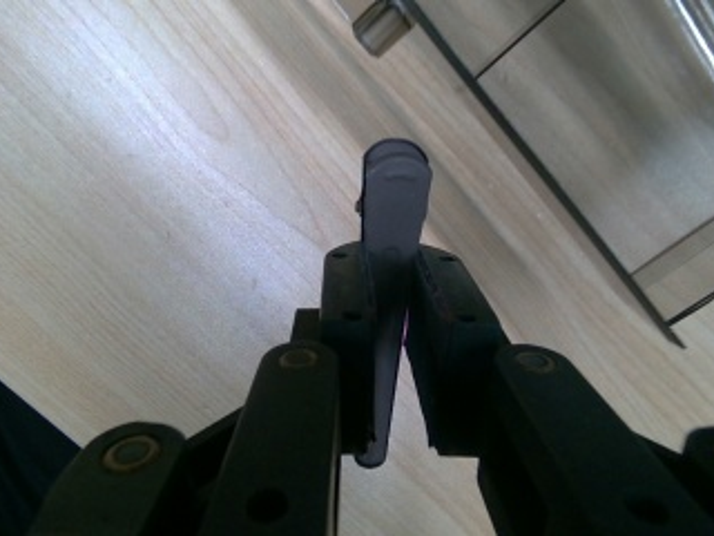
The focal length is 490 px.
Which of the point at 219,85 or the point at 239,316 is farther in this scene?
the point at 239,316

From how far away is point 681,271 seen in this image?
0.564 feet

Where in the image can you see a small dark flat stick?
(391, 240)

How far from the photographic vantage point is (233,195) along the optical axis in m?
0.166

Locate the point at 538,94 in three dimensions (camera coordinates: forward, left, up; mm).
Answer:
(157, -59, 56)

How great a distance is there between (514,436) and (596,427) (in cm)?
1.1

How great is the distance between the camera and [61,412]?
190mm

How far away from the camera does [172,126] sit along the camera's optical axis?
0.527 ft

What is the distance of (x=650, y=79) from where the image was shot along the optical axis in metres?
0.155

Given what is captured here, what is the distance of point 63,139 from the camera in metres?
0.162

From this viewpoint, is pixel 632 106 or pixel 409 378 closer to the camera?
pixel 632 106

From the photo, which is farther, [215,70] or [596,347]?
[596,347]

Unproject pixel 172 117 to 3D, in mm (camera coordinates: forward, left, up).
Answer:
(160, 61, 50)

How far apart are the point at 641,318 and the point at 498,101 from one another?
94mm

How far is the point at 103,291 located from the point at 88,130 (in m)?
0.057

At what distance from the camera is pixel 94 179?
6.52 inches

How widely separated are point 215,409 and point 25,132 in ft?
0.393

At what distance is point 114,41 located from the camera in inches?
6.06
